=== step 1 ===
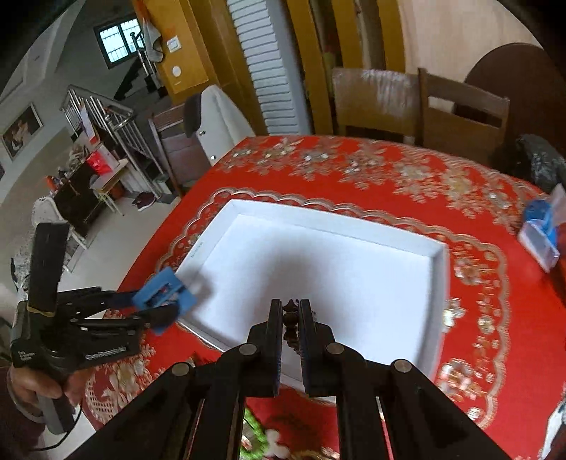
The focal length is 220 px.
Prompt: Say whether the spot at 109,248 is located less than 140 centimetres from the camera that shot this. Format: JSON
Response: {"result": false}

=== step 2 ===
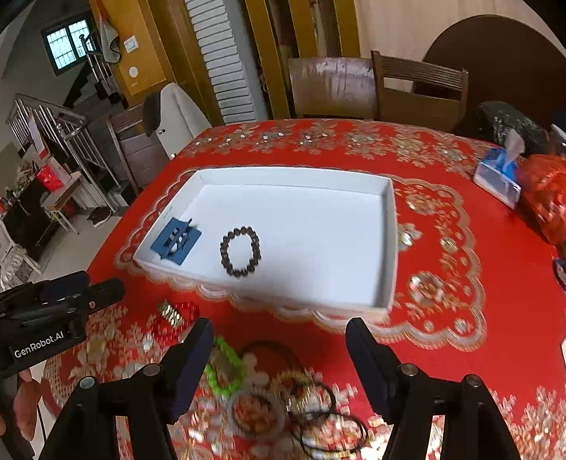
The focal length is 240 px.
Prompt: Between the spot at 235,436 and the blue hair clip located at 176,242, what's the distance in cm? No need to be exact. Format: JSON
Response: {"result_cm": 26}

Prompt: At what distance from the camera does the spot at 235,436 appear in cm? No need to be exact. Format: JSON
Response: {"result_cm": 16}

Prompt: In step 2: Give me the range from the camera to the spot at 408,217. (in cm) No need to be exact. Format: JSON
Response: {"result_cm": 31}

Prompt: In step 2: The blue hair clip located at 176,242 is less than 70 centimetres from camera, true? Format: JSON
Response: {"result": true}

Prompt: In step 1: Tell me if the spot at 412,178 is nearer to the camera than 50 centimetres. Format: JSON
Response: {"result": true}

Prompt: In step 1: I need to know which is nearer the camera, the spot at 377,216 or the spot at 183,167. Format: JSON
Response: {"result": "spot at 377,216"}

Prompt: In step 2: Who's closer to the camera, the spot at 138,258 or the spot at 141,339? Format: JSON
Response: {"result": "spot at 141,339"}

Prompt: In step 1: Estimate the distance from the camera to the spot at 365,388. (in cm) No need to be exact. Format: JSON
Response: {"result_cm": 5}

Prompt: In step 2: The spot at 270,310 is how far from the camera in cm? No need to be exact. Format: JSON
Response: {"result_cm": 25}

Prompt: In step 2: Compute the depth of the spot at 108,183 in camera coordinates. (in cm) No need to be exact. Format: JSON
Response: {"result_cm": 190}

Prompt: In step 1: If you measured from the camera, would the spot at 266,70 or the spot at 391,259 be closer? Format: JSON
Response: {"result": "spot at 391,259"}

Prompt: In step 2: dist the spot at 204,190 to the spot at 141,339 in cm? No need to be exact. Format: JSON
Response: {"result_cm": 28}

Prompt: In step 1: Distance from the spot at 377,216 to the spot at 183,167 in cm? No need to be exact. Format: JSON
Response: {"result_cm": 94}

